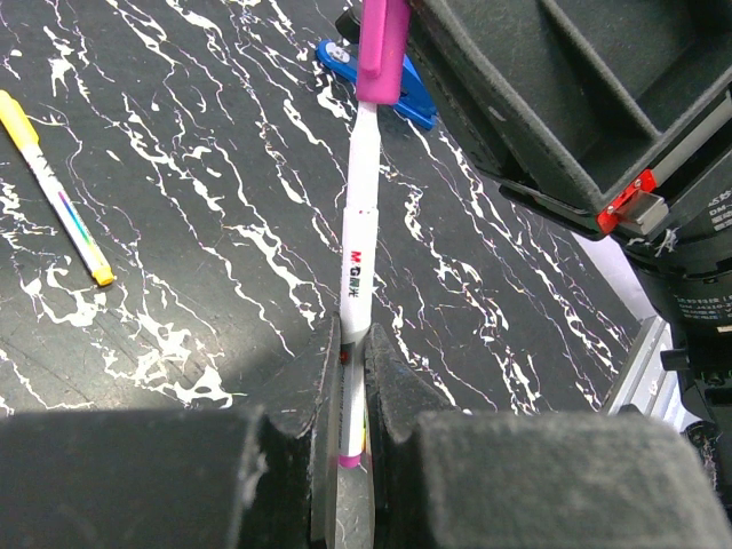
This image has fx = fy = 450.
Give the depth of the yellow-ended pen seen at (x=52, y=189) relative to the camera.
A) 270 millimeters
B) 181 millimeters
A
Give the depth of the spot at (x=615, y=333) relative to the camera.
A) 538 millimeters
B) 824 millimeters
A
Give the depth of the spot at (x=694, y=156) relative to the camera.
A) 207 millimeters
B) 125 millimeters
B
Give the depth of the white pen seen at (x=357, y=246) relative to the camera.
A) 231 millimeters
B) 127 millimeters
B
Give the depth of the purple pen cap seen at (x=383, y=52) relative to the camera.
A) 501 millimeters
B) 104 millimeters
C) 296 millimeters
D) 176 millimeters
B
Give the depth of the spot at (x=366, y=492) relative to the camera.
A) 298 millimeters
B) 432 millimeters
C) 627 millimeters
A
